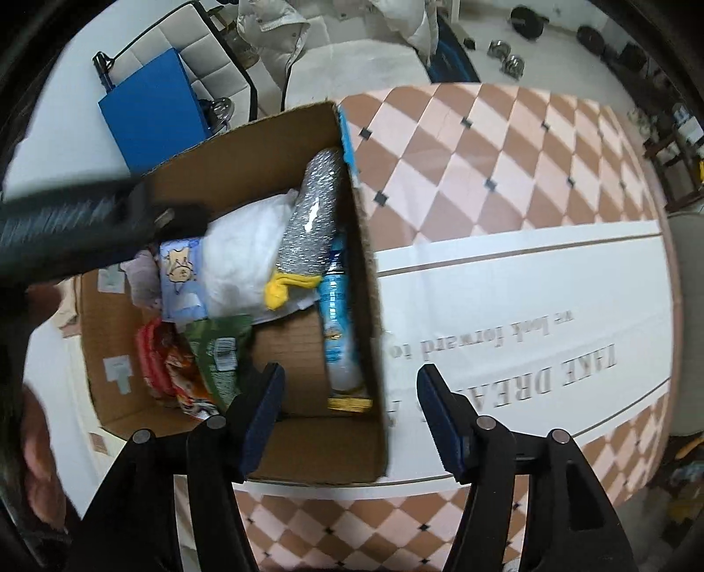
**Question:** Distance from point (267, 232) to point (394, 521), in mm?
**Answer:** Approximately 343 mm

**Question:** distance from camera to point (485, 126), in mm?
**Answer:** Approximately 237 mm

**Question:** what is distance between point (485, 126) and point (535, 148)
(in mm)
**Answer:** Approximately 66 mm

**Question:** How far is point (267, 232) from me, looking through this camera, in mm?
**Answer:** Approximately 210 mm

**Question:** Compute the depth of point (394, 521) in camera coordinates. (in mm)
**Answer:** Approximately 240 mm

